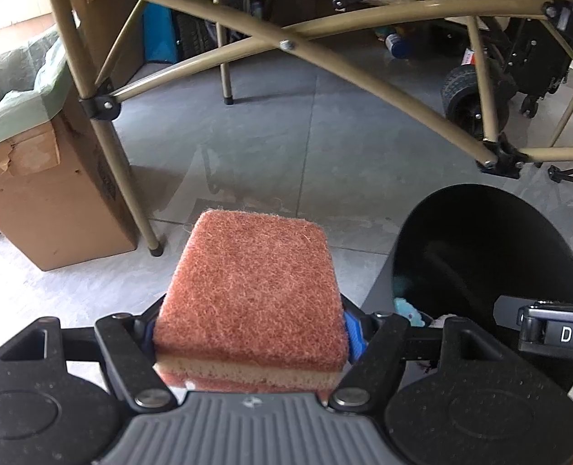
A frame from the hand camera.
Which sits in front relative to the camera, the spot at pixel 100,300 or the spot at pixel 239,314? The spot at pixel 239,314.
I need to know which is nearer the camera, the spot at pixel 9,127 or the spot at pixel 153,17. The nearer one is the spot at pixel 9,127.
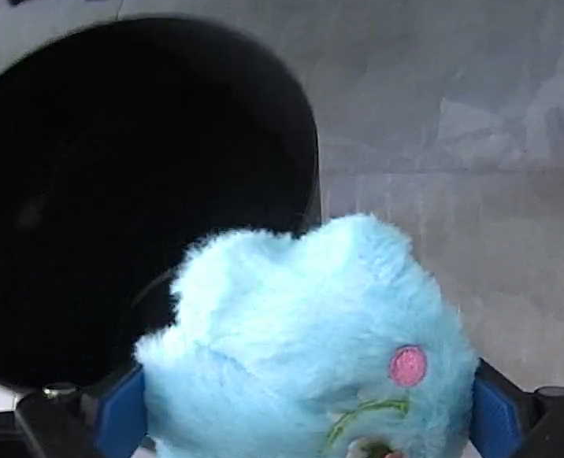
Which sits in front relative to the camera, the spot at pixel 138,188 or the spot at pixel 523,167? The spot at pixel 138,188.
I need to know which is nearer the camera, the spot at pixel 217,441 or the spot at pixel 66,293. The nearer one is the spot at pixel 217,441.
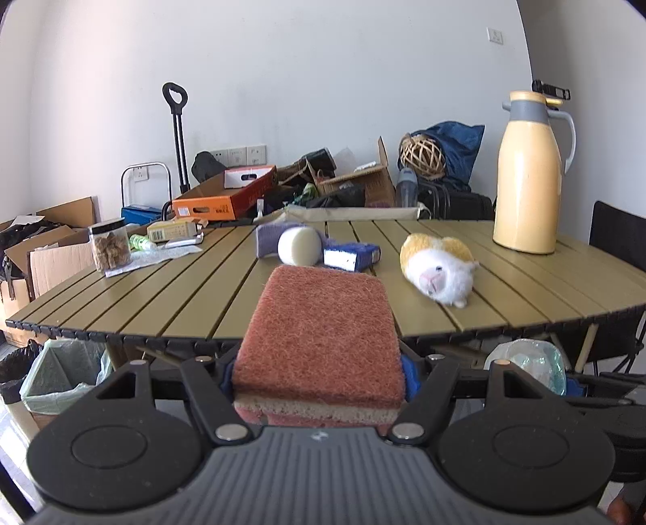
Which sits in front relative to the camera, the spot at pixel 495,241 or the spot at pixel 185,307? The spot at pixel 185,307.
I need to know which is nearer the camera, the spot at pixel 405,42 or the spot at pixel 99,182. The nearer one is the spot at pixel 405,42.
